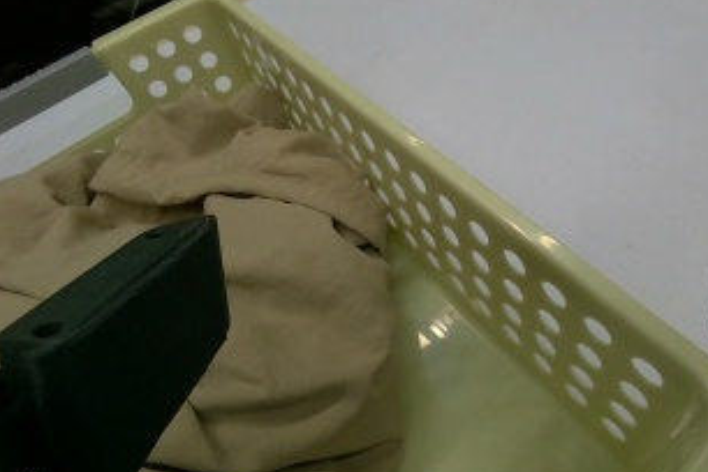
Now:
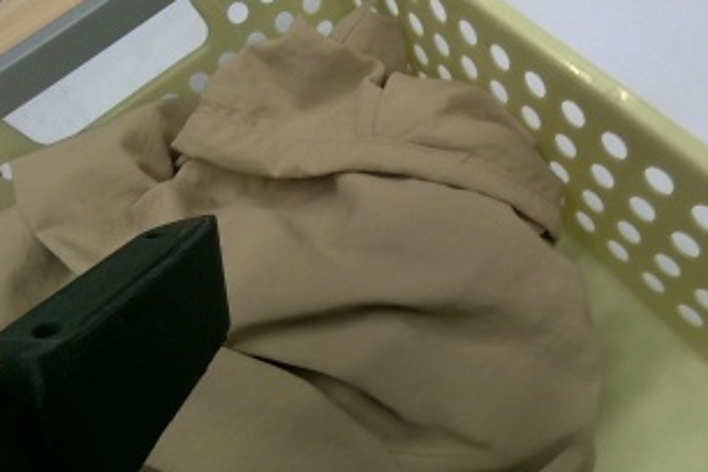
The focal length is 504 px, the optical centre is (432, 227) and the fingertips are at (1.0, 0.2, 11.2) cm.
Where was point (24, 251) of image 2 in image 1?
out of view
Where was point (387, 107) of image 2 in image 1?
[249, 148]
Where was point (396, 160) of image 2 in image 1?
[247, 184]
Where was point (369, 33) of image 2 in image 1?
[253, 100]
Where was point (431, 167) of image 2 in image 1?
[272, 188]
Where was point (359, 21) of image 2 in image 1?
[248, 93]
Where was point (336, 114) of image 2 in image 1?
[216, 157]
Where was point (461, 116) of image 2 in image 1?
[305, 154]
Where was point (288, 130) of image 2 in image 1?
[178, 170]
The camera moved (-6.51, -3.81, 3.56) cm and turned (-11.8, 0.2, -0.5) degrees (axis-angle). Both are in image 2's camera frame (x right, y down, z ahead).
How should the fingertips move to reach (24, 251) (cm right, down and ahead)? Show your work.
Match in image 1: out of view, so can't triangulate
Depth by eye ~ 17.8 cm
Right of the camera ~ -14.6 cm
Down from the camera ~ 0.9 cm
Offset = (right, down, depth) - fingertips = (-14.6, 0.9, 17.8) - (1.0, 0.2, 11.2) = (-15.6, 0.7, 6.6) cm
Is that point where the fingertips would close? no
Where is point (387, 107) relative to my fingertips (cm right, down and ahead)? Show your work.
Match in image 1: (249, 148)
Lens distortion: small
Corrected for the turn = (249, 148) rotated by (11.8, -0.2, 0.5) degrees = (238, 35)
Shift in x = 238 - 387 = -149 px
Pixels from centre = 238 - 432 = -194 px
Depth = (focal length * move right - pixels from centre * move ahead) / shift = (504 * (-6.51) - (-194) * 3.56) / (-149) = (-3281.04 - (-690.64)) / (-149) = -2590.4 / (-149) = 17.4 cm
Right of the camera = (x - centre x) * depth / focal length = (387 - 432) * 17.4 / 504 = -1.6 cm
Down from the camera = (y - centre y) * depth / focal length = (107 - 227) * 17.4 / 504 = -4.1 cm
Offset = (right, down, depth) - fingertips = (-1.6, -4.1, 17.4) - (1.0, 0.2, 11.2) = (-2.6, -4.3, 6.2) cm
Is that point where the fingertips would close? no
